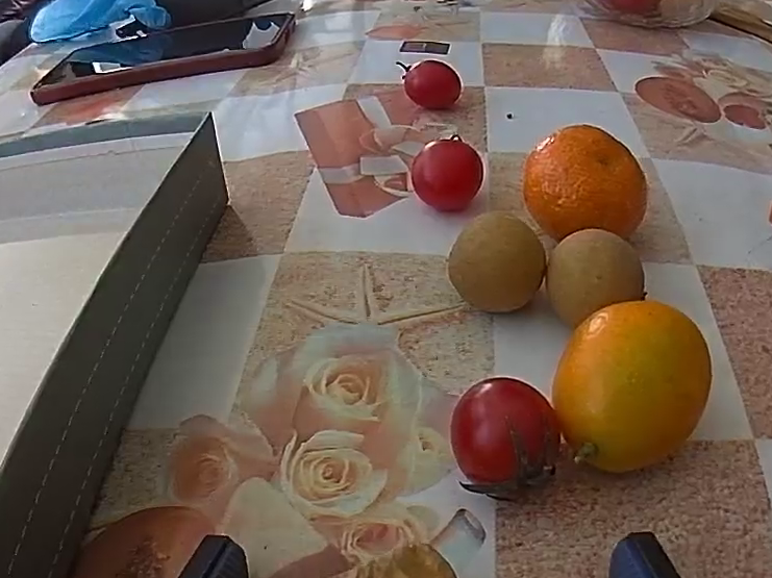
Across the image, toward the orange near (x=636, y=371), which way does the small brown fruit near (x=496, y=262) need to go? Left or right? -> Right
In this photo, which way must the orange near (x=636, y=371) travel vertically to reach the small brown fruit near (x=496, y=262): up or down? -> Up
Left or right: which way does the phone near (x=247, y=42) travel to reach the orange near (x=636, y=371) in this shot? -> Right
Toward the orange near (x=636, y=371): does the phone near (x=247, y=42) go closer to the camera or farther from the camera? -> Closer
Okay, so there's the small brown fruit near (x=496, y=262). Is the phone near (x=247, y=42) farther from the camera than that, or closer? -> Farther
